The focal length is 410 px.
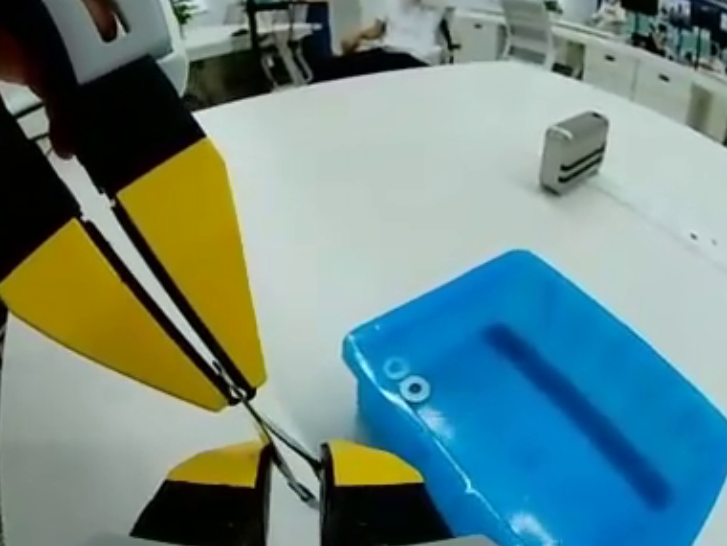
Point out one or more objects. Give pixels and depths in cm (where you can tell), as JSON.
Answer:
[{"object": "blue container", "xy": [548, 445], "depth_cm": 18.5}, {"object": "tweezers", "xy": [284, 437]}]

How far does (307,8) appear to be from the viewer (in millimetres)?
1955

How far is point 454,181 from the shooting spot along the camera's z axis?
16.06 inches

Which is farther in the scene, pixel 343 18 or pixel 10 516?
pixel 343 18

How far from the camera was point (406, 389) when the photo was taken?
0.211 metres

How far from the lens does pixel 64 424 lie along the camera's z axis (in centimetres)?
18.0

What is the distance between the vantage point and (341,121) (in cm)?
55.6

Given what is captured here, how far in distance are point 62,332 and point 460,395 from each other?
197 mm

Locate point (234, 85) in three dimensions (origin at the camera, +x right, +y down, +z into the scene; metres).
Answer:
(-0.716, -1.079, 2.054)

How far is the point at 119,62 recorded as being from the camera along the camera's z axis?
0.060 m

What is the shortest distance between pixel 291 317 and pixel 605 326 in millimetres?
191

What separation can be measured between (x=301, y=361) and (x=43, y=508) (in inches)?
6.95

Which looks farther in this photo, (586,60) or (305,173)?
(586,60)

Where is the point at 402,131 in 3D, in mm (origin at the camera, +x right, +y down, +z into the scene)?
(57, -188, 520)

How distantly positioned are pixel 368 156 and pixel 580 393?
35.0 cm

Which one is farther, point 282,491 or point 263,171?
point 263,171

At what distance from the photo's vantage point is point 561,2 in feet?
14.313

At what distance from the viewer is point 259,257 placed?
30.9cm
